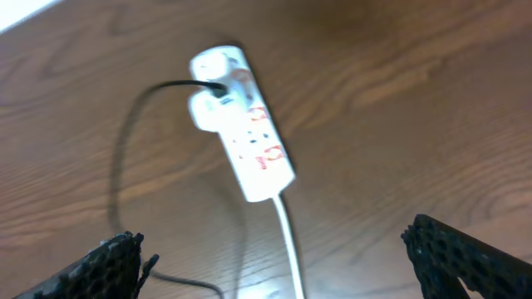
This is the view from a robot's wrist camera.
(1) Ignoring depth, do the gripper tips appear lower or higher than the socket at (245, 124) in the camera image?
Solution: lower
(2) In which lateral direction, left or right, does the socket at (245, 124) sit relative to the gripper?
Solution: left
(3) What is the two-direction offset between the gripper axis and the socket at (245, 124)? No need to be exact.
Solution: 2 cm left and 4 cm down
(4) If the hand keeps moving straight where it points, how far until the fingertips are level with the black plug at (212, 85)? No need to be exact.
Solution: 24 cm
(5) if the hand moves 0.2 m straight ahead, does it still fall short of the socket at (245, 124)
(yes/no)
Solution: yes
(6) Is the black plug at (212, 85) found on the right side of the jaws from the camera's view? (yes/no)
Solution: no
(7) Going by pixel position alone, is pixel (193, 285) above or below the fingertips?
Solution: below
